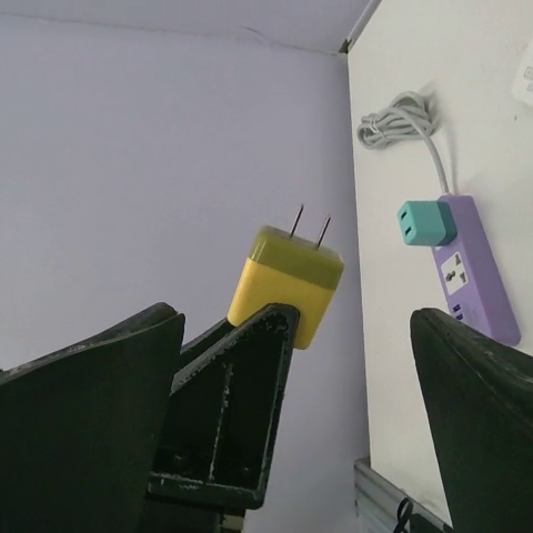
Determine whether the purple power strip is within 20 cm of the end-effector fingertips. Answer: No
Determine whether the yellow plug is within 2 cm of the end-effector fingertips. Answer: No
